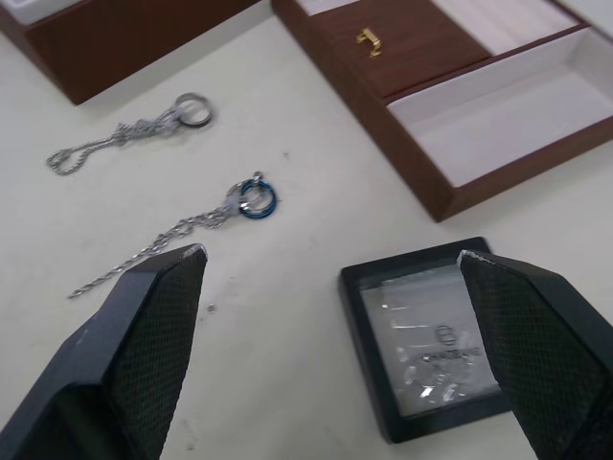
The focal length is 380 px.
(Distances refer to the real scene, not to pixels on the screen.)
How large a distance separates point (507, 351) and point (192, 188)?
0.545 ft

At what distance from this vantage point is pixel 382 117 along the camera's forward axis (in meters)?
0.200

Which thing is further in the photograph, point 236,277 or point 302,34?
point 302,34

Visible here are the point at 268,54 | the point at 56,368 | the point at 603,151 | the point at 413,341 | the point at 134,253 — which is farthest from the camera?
the point at 268,54

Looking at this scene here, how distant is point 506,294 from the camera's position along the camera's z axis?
0.083 meters

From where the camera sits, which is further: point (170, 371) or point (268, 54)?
point (268, 54)

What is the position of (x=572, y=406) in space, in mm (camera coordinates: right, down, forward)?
(45, 30, 63)

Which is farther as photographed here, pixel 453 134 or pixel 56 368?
pixel 453 134

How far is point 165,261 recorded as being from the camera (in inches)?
3.36

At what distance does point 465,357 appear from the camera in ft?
0.505

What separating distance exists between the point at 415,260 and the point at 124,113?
19.2 cm

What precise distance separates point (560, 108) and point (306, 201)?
171 mm

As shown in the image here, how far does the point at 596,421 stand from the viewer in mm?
61

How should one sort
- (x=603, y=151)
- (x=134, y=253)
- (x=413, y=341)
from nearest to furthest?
(x=413, y=341)
(x=134, y=253)
(x=603, y=151)

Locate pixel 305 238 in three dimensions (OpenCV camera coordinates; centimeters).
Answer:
(-0.1, 0.4, 18.7)

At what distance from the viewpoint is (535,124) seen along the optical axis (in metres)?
0.223

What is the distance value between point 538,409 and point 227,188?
0.545 ft

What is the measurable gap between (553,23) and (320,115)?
165mm

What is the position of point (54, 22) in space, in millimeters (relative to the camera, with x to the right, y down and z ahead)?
(-134, -110, 195)

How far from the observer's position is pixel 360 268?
0.532 feet

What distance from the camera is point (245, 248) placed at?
0.184 m

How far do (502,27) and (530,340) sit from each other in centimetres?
25.0

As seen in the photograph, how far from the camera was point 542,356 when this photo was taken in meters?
0.071
